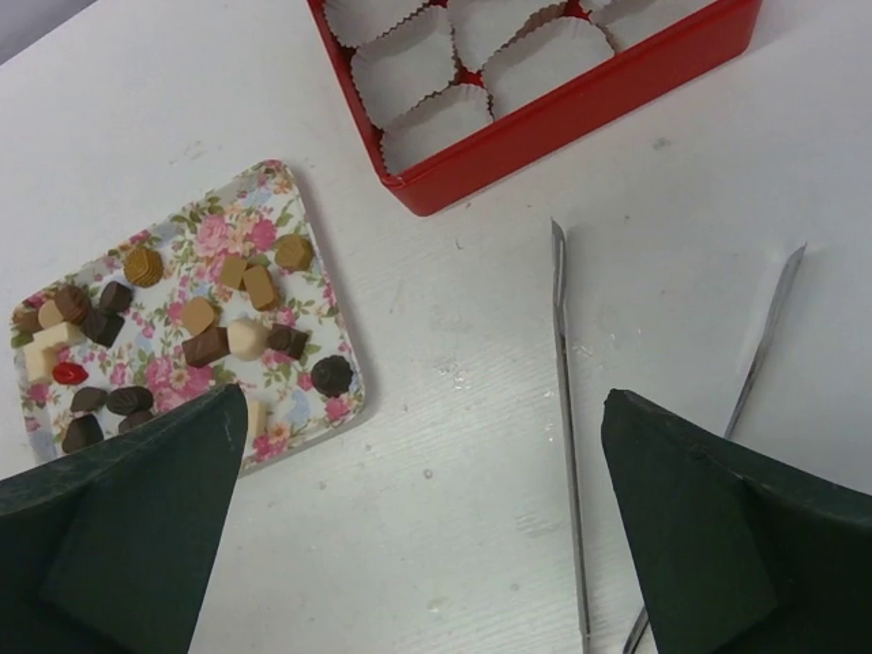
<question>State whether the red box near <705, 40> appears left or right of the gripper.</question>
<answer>Right.</answer>
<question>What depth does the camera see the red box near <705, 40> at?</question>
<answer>13.6 in.</answer>
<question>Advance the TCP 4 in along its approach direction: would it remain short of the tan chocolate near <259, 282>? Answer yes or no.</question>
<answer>Yes.</answer>
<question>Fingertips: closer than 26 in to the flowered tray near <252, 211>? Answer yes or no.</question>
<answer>Yes.</answer>
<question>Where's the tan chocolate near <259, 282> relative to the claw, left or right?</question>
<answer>Left.</answer>
